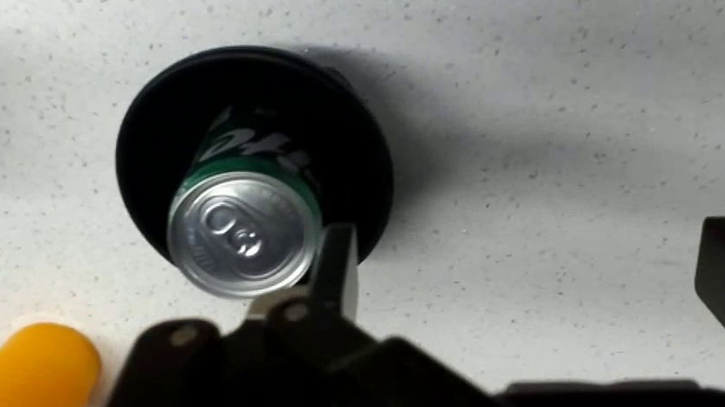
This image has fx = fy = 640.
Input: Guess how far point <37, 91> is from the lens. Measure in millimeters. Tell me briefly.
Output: From where the picture was taken, point <37, 91> is about 337 mm away.
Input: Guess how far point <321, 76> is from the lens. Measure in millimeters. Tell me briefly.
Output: From where the picture was taken, point <321, 76> is about 257 mm away.
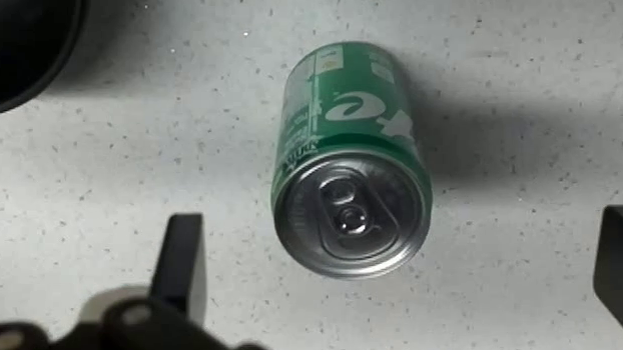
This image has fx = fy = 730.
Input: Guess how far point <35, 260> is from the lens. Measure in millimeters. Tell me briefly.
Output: From where the picture was taken, point <35, 260> is about 394 mm away.
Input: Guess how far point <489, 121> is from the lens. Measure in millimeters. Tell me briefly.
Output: From where the picture was taken, point <489, 121> is about 349 mm away.
